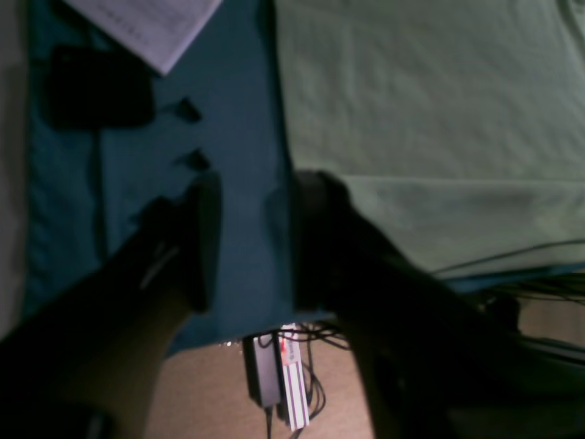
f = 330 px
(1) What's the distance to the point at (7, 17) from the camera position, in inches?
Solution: 7.0
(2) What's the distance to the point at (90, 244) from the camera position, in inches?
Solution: 7.1
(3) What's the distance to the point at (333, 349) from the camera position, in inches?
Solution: 41.9
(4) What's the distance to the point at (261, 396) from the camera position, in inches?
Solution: 35.4
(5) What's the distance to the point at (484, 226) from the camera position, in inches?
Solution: 12.5
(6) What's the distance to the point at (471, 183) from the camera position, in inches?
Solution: 12.3
